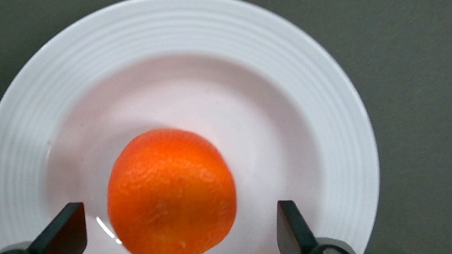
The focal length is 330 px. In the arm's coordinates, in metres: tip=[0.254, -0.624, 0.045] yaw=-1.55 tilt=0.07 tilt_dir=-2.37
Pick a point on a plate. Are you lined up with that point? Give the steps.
Plate: at (213, 65)
Spot straight below the gripper: (182, 223)
Error right in the image ≈ 0.019 m
Error up in the image ≈ 0.077 m
Image right, in the arm's axes = (cos(yaw), sin(yaw)) = (cos(-1.55), sin(-1.55)) = (0.021, -1.000)
Image up, in the arm's axes = (-sin(yaw), cos(yaw)) = (1.000, 0.021)
Move = error right × image right + error up × image up = 0.019 × (0.021, -1.000) + 0.077 × (1.000, 0.021) = (0.077, -0.017) m
Goal = tip + move = (0.254, -0.624) + (0.077, -0.017) = (0.331, -0.641) m
Distance to move = √(0.077² + (-0.017)²) = 0.079 m
Lined up (within 0.02 m)? 0.079 ≥ 0.02, so no
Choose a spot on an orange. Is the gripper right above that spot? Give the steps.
Orange: at (171, 205)
Spot straight below the gripper: (182, 223)
Error right in the image ≈ -0.005 m
Error up in the image ≈ 0.014 m
Image right, in the arm's axes = (cos(yaw), sin(yaw)) = (cos(-1.55), sin(-1.55)) = (0.021, -1.000)
Image up, in the arm's axes = (-sin(yaw), cos(yaw)) = (1.000, 0.021)
Move = error right × image right + error up × image up = -0.005 × (0.021, -1.000) + 0.014 × (1.000, 0.021) = (0.014, 0.005) m
Goal = tip + move = (0.254, -0.624) + (0.014, 0.005) = (0.268, -0.619) m
Distance to move = √(0.014² + 0.005²) = 0.015 m
Lined up (within 0.02 m)? 0.015 < 0.02, so yes
